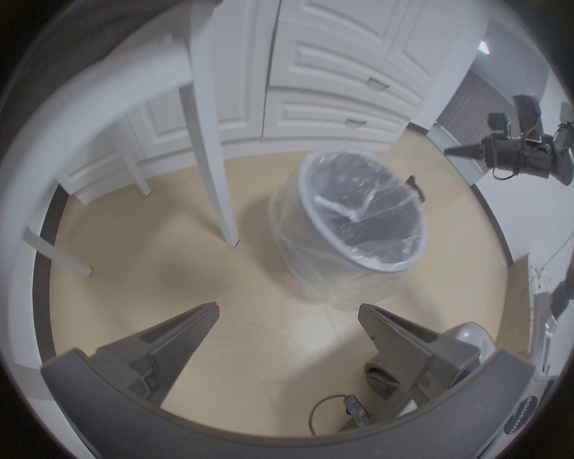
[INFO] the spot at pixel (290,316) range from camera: 33.3cm
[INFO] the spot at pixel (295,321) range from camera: 32.9cm
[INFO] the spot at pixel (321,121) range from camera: 51.0cm
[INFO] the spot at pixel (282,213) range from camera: 23.2cm
